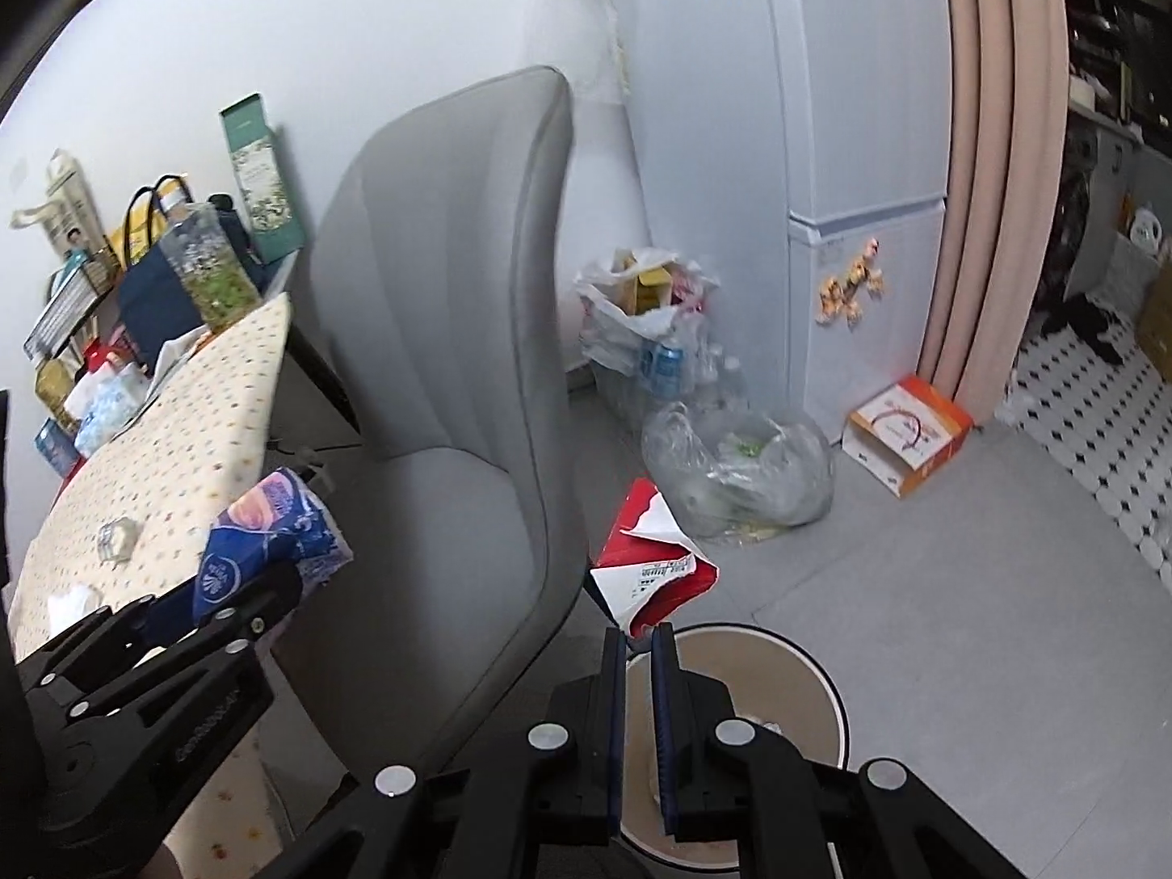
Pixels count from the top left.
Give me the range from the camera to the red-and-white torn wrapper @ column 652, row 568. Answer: The camera is 15.9 cm from the red-and-white torn wrapper @ column 652, row 568.
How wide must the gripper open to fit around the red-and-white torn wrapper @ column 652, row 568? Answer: roughly 3.4 cm
